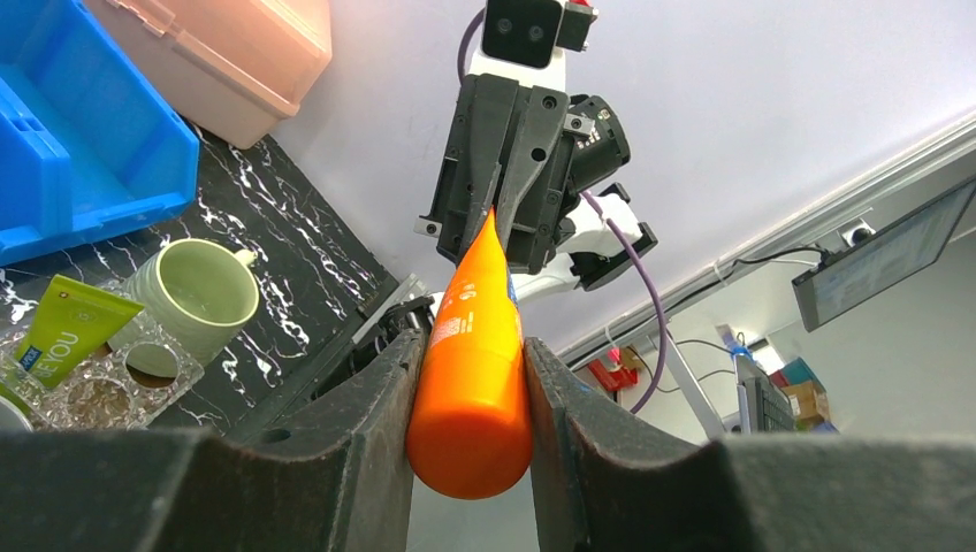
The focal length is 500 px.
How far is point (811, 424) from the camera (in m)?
2.854
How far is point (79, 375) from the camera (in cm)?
31.6
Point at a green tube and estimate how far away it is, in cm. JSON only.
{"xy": [83, 315], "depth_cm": 28.9}
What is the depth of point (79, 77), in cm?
51.4
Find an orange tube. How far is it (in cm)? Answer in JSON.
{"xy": [469, 434], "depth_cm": 9.6}
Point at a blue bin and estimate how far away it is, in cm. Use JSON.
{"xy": [99, 148], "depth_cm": 53.7}
